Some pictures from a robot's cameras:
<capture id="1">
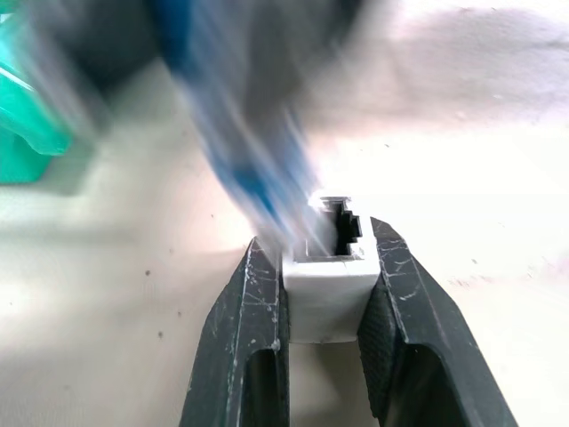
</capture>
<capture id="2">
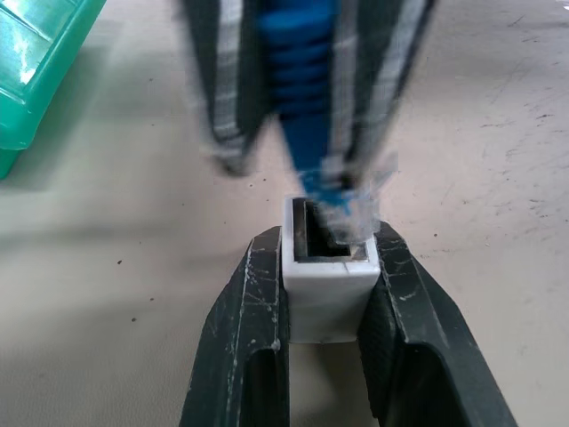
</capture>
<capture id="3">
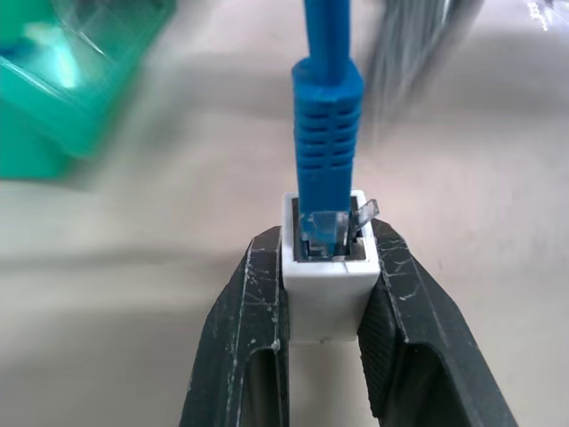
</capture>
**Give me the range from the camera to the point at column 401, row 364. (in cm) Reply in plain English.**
Looks like 6.0 centimetres.

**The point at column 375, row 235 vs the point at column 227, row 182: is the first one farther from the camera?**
no

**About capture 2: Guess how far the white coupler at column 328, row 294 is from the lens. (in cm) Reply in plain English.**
7.1 centimetres.

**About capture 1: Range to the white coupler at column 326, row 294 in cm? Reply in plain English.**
It's roughly 7.2 centimetres from the lens.

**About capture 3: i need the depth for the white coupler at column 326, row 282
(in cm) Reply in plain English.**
It's roughly 6.8 centimetres from the lens.

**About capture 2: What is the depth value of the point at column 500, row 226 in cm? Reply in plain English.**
10.7 centimetres or so.

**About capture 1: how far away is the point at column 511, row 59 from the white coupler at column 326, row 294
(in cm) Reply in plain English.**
Best guess: 15.8 centimetres.

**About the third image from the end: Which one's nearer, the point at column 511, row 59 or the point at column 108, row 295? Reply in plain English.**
The point at column 108, row 295, it seems.

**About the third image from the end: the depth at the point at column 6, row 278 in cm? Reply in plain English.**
It's about 10.1 centimetres away.

